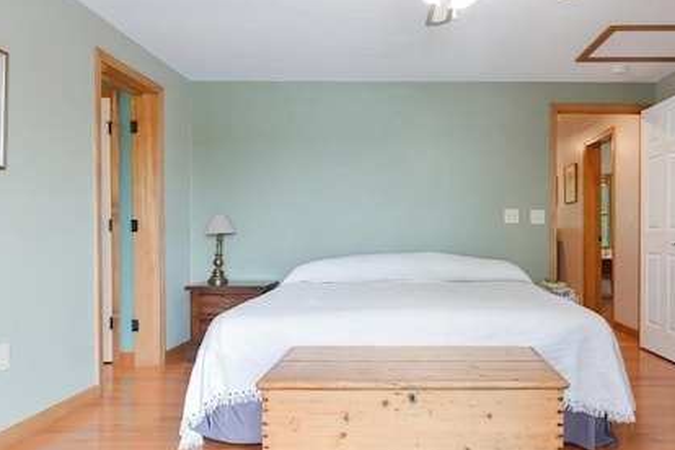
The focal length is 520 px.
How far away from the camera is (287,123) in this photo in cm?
432

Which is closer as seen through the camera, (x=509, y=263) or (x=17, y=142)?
(x=17, y=142)

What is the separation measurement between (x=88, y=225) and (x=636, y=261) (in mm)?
4308

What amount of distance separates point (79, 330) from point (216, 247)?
146 centimetres

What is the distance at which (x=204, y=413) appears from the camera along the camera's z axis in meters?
2.30

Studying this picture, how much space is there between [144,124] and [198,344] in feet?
5.30

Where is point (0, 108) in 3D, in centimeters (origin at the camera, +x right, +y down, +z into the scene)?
(-141, -49, 244)

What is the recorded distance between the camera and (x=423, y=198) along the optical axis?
418 centimetres

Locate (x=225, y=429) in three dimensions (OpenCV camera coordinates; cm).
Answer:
(-48, 90, 237)

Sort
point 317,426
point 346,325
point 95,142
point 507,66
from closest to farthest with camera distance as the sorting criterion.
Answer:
point 317,426 → point 346,325 → point 95,142 → point 507,66

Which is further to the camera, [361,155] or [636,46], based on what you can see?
[361,155]

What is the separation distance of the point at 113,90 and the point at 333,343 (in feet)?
9.03

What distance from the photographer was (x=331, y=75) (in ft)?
13.6

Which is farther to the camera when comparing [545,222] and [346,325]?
[545,222]

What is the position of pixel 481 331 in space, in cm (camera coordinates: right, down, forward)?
(61, 45, 216)

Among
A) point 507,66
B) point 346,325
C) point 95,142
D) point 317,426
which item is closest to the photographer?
point 317,426

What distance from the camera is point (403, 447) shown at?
5.44 feet

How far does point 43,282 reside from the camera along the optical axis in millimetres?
2721

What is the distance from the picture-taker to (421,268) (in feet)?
11.7

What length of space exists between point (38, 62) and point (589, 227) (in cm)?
496

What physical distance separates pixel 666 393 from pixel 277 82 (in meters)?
3.52

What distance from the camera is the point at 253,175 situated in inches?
171

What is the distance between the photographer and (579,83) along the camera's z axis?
13.4 ft
